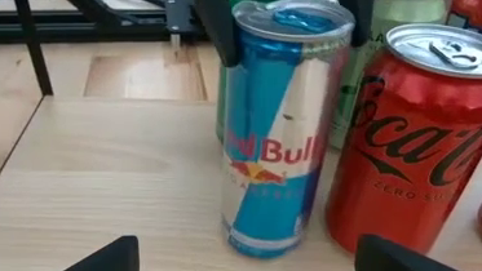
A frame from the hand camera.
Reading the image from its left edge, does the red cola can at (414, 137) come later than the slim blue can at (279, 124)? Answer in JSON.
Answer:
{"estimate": "yes"}
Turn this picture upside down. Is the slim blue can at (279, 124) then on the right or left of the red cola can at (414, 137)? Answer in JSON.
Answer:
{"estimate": "right"}
